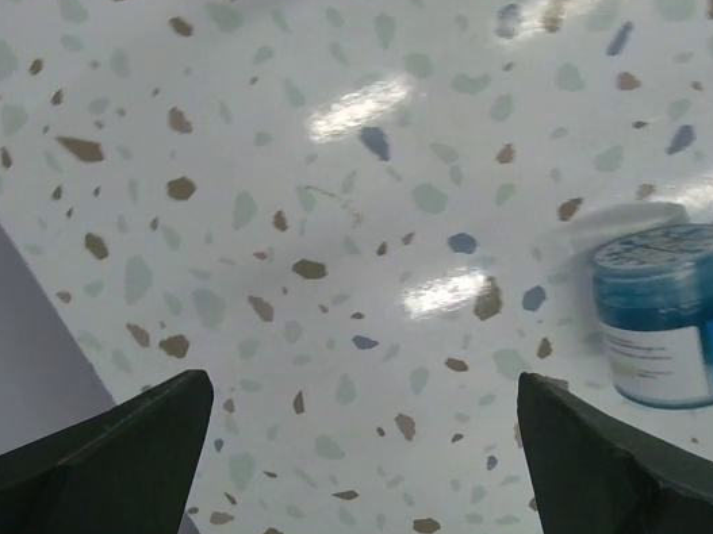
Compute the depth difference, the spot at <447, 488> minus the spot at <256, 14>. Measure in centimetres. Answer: From the viewpoint, the spot at <447, 488> is farther than the spot at <256, 14> by approximately 5.4 cm.
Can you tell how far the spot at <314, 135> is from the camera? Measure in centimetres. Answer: Looking through the camera, the spot at <314, 135> is about 29.9 cm away.
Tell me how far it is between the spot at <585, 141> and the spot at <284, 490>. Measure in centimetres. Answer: Taking depth into account, the spot at <585, 141> and the spot at <284, 490> are 30.2 cm apart.
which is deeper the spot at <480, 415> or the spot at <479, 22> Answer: Of the spot at <480, 415> and the spot at <479, 22>, the more remote from the camera is the spot at <480, 415>.
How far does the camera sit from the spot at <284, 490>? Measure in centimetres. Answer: Along the camera's viewing axis, the spot at <284, 490> is 37.5 cm out.
